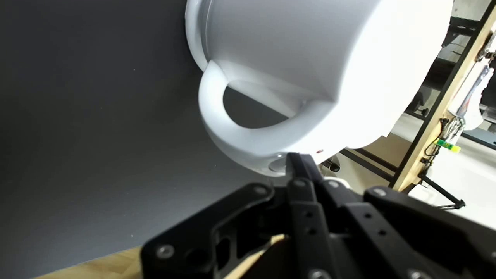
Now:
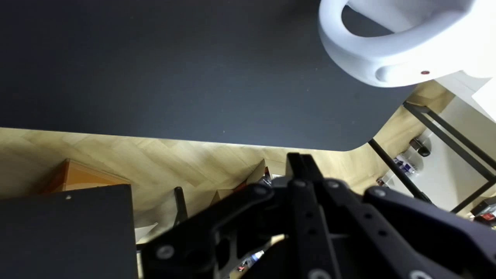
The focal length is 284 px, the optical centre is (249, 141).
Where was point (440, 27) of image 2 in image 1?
[317, 117]
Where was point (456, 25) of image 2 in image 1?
[330, 113]
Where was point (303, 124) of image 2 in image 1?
[219, 196]
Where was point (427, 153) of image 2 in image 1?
[338, 168]
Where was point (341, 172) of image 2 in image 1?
hidden
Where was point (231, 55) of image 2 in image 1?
[118, 153]
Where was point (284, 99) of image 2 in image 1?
[191, 178]
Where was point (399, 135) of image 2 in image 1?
hidden
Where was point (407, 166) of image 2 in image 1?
hidden
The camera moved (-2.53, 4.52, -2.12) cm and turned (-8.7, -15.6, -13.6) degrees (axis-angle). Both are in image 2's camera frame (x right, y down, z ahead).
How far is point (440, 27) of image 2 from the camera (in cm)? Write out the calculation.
Match in image 1: (317, 117)
Lens distortion: small
Without the rotation = (317, 117) rotated by (8.7, 15.6, 13.6) degrees = (419, 97)
Shift in y = 97 − 27 = 70 px
Pixels from centre = 97 − 141 = -44 px
Depth = (focal length × move down − pixels from centre × move ahead) / shift = (284 × 4.52 − (-44) × (-2.12)) / 70 = (1283.68 − 93.28) / 70 = 1190.4 / 70 = 17.0 cm
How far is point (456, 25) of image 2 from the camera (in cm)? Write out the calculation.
Match in image 1: (330, 113)
Lens distortion: small
Without the rotation = (330, 113) rotated by (8.7, 15.6, 13.6) degrees = (437, 95)
Shift in y = 95 − 25 = 70 px
Pixels from centre = 95 − 141 = -46 px
Depth = (focal length × move down − pixels from centre × move ahead) / shift = (284 × 4.52 − (-46) × (-2.12)) / 70 = (1283.68 − 97.52) / 70 = 1186.16 / 70 = 16.9 cm
